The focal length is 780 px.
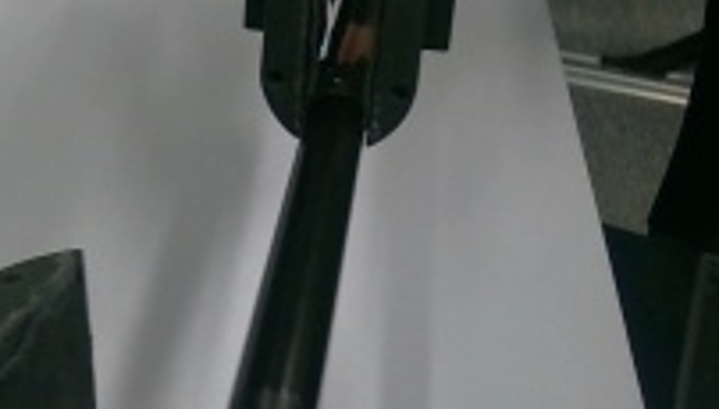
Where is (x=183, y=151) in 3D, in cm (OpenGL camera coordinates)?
(-5.5, 1.6, -23.9)

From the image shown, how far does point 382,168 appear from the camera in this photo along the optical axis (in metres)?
0.251

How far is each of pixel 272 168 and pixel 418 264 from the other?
0.055 metres

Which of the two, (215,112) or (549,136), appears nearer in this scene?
(215,112)

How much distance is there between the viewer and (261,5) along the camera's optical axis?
0.482 feet

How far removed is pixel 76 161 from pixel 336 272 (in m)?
0.142

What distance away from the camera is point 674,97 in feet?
3.893

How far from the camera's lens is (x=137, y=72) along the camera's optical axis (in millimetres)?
258

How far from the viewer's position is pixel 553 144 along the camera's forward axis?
276 mm

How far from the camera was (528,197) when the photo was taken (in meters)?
0.256

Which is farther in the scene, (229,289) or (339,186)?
(229,289)

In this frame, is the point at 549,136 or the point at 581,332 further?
the point at 549,136

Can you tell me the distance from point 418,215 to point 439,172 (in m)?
0.021

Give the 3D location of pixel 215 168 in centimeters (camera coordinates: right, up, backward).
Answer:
(-4.5, 1.1, -23.8)

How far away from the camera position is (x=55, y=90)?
246 millimetres

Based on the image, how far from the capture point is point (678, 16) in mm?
1323

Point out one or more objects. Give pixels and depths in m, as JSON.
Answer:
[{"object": "black brush handle", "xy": [297, 300], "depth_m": 0.106}]

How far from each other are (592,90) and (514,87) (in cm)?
92.4
